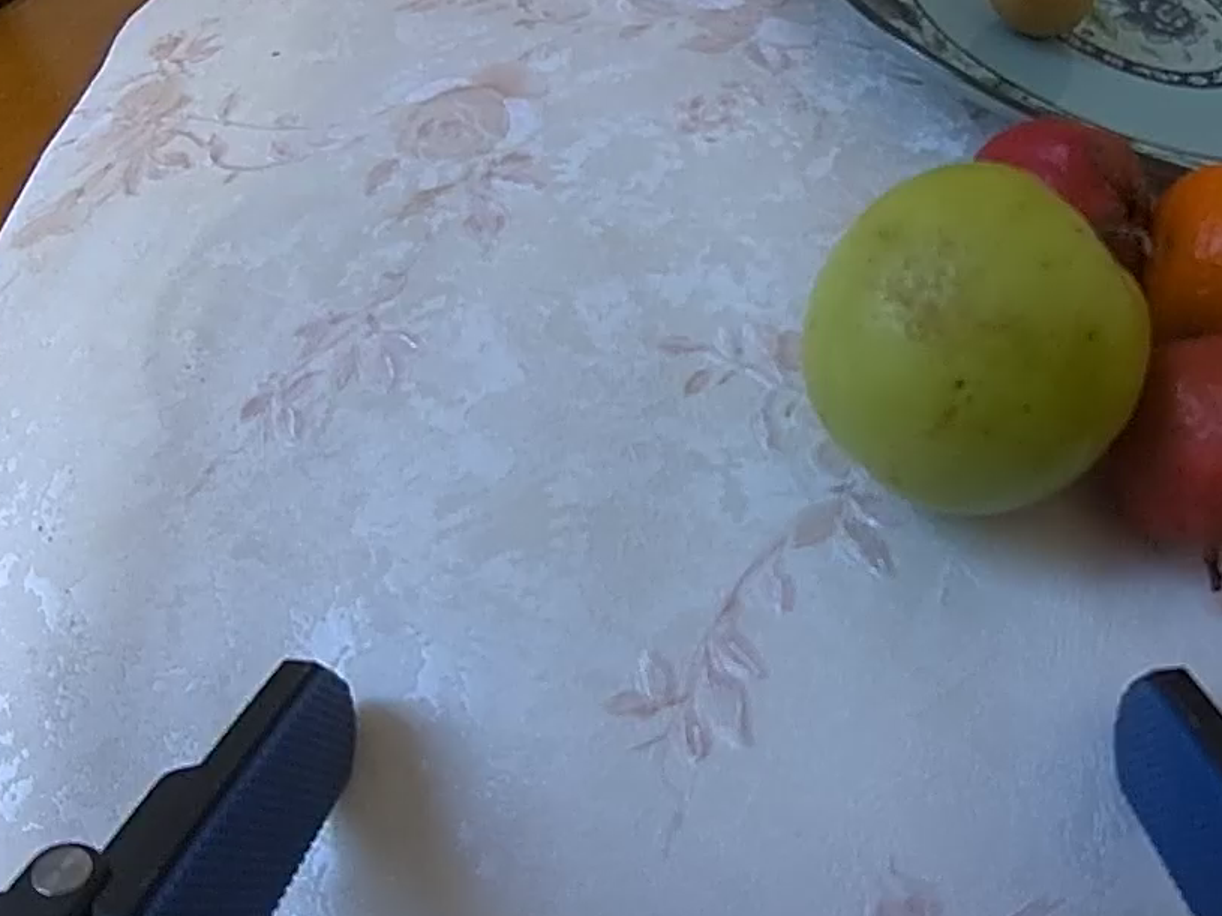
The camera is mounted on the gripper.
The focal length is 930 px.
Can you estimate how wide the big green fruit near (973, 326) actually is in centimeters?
roughly 4.2 cm
